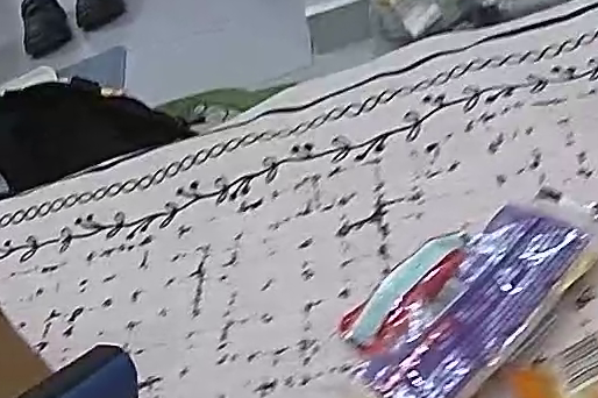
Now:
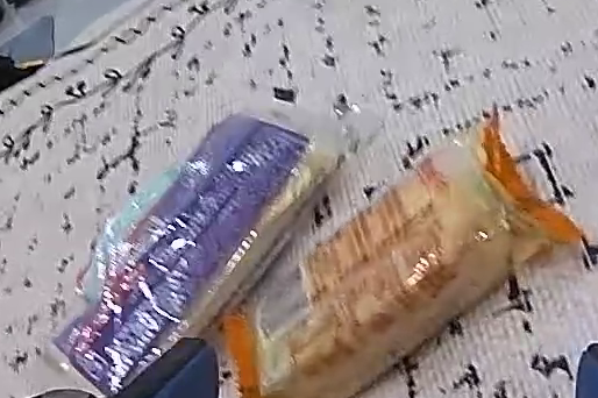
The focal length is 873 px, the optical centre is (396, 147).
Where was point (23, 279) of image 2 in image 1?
[261, 314]
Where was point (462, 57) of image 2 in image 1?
out of view
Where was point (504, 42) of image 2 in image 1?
out of view
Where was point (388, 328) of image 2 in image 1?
out of view
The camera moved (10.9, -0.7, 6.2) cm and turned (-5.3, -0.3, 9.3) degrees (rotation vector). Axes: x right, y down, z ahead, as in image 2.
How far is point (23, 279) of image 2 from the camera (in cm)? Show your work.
Match in image 1: (261, 314)
Lens distortion: too large to triangulate
Estimated depth ≈ 34.4 cm
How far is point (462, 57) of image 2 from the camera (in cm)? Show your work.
Match in image 1: out of view, so can't triangulate
Estimated depth ≈ 29.5 cm
